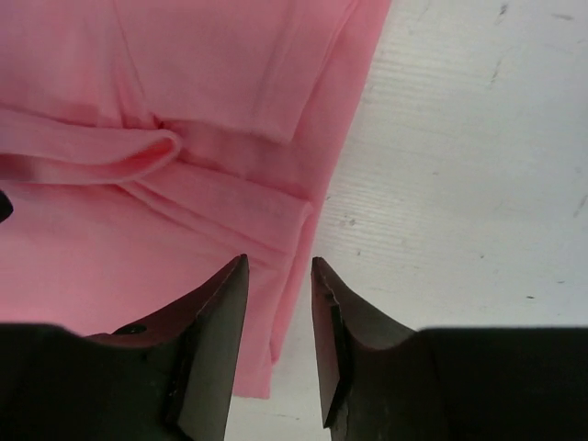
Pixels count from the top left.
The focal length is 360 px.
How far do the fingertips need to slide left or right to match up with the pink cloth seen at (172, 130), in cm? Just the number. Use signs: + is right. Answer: -6.1
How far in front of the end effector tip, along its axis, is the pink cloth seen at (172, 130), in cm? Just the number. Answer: 8.3
